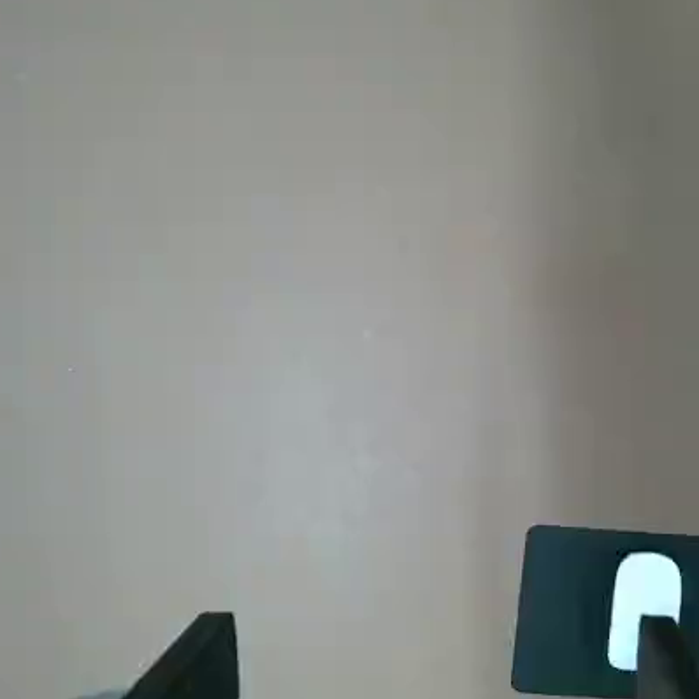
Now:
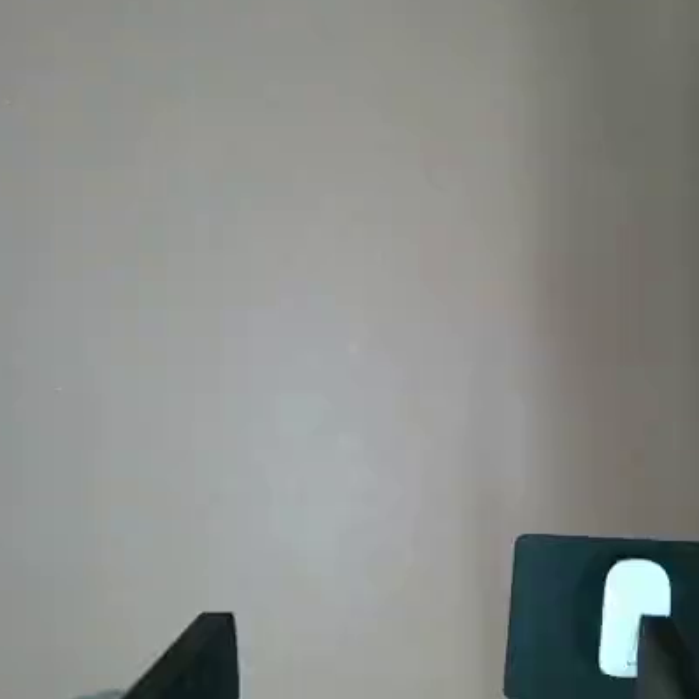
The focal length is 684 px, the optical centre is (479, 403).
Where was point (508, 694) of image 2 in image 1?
[516, 686]
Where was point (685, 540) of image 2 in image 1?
[697, 534]
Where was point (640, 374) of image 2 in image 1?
[656, 367]
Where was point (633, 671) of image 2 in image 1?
[636, 668]
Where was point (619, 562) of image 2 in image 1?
[630, 555]
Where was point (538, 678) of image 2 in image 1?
[547, 670]
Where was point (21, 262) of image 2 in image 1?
[35, 241]
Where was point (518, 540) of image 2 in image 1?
[530, 530]
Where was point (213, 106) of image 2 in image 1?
[232, 86]
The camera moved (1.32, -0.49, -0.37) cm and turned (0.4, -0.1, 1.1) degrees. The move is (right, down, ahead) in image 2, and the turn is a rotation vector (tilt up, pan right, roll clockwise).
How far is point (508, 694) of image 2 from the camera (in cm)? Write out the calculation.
Match in image 1: (516, 686)
Lens distortion: small
With the camera's turn undone = (516, 686) rotated by (-0.4, 0.1, -1.1) degrees = (523, 691)
Disparity in x = 523 - 508 = 15 px
Pixels from centre = 523 - 479 = 44 px
Depth = (focal length * move right - pixels from centre * move ahead) / disparity = (684 * 1.32 - 44 * (-0.37)) / 15 = (902.88 - (-16.28)) / 15 = 919.16 / 15 = 61.3 cm
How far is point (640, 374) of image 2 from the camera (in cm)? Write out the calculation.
Match in image 1: (656, 367)
Lens distortion: small
With the camera's turn undone = (656, 367) rotated by (-0.4, 0.1, -1.1) degrees = (657, 368)
Disparity in x = 657 - 640 = 17 px
Pixels from centre = 657 - 479 = 178 px
Depth = (focal length * move right - pixels from centre * move ahead) / disparity = (684 * 1.32 - 178 * (-0.37)) / 17 = (902.88 - (-65.86)) / 17 = 968.74 / 17 = 57.0 cm
